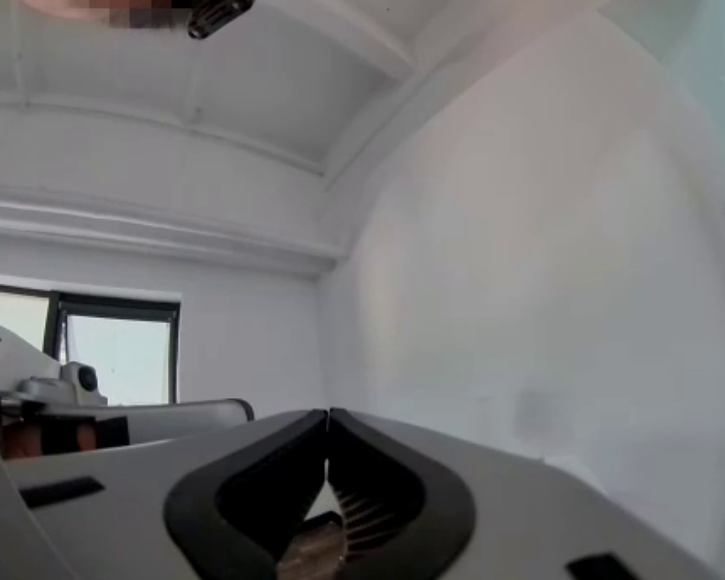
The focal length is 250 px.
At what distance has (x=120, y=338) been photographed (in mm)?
1320

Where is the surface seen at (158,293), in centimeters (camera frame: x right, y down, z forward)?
(-138.9, 2.4, 142.9)

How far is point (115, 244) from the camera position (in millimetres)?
1169

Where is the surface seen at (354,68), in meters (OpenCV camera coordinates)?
(-0.024, -1.938, 1.813)

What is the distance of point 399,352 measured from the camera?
1.469m

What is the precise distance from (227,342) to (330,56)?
2.443m

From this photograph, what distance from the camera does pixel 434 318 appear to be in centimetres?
132.3

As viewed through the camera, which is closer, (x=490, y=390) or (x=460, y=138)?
(x=490, y=390)

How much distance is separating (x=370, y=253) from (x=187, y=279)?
4.373ft

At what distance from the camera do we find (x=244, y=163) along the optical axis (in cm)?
206.2

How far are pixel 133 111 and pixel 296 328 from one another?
8.013ft

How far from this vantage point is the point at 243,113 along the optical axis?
76.95 inches

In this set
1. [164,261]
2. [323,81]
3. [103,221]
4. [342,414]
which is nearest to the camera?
[342,414]

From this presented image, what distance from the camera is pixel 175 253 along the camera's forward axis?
142.0 centimetres

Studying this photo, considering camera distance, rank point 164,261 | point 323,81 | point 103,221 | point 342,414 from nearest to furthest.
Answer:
point 342,414, point 103,221, point 164,261, point 323,81

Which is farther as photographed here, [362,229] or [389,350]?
[362,229]

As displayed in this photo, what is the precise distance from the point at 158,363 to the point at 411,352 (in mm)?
1738

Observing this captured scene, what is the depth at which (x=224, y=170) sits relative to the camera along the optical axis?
189.6cm

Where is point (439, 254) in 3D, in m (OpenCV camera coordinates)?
(0.414, -0.187, 1.340)

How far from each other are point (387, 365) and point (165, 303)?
64.69 inches

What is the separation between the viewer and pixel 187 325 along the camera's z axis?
1.485 metres

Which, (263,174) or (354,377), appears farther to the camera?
(263,174)

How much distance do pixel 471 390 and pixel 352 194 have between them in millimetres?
1695
